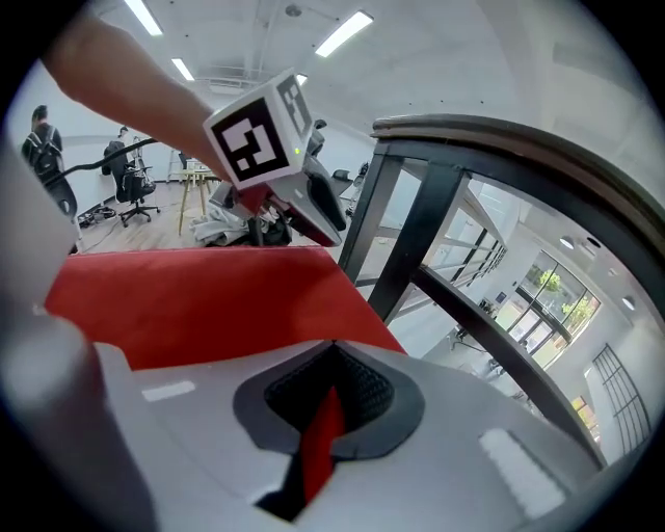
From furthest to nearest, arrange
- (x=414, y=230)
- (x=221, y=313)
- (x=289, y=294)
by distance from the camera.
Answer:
(x=414, y=230)
(x=289, y=294)
(x=221, y=313)

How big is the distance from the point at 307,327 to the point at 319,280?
0.08 meters

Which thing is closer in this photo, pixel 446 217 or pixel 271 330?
pixel 271 330

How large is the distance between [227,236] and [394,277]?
684 millimetres

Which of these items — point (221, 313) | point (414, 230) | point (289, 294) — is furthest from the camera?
point (414, 230)

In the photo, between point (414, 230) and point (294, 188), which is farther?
point (414, 230)

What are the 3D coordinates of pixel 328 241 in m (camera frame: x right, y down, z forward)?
(-0.006, -0.027, 0.184)

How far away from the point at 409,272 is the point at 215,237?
0.76m

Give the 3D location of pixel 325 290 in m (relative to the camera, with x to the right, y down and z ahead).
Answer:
(-0.010, 0.032, 0.190)

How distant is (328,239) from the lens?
0.591 feet

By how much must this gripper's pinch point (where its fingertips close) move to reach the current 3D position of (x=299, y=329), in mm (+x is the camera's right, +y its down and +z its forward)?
(-24, 6, 27)

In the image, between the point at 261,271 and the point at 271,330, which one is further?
the point at 261,271

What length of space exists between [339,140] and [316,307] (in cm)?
644.4

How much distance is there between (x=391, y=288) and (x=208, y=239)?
746mm

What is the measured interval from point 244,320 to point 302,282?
0.08 m

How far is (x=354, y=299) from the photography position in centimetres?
18.9

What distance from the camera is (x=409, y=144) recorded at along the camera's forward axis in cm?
20.5

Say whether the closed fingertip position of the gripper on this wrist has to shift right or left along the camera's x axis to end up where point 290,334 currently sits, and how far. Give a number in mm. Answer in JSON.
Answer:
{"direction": "left", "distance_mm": 31}

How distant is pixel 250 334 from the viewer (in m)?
0.12

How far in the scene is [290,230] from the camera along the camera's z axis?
2.883 ft

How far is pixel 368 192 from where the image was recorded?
1.023ft

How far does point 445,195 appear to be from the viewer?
18.5 centimetres

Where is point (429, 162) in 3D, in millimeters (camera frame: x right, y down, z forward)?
(143, -151, 189)

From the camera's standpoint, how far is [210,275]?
0.15 metres

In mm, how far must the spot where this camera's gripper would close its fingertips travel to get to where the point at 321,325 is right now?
38

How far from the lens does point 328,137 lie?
4611 millimetres
